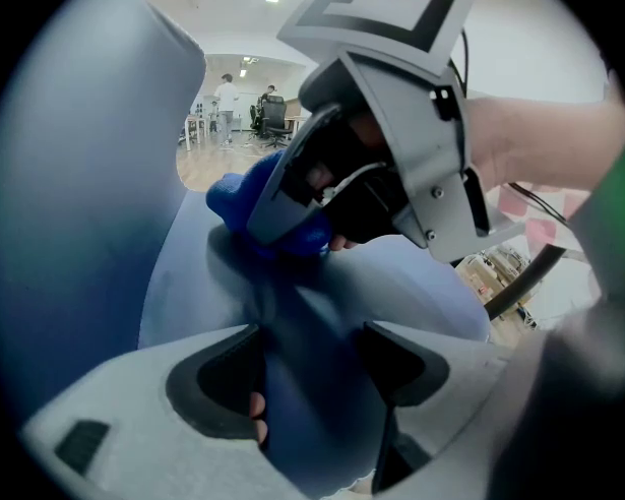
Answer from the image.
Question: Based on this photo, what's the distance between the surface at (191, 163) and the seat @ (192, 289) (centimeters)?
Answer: 260.2

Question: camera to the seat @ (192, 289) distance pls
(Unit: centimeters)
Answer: 10.1

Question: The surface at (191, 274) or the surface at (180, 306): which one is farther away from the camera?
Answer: surface at (191, 274)

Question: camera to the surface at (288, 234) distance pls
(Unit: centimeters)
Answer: 10.3

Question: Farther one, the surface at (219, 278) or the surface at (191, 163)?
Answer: surface at (191, 163)

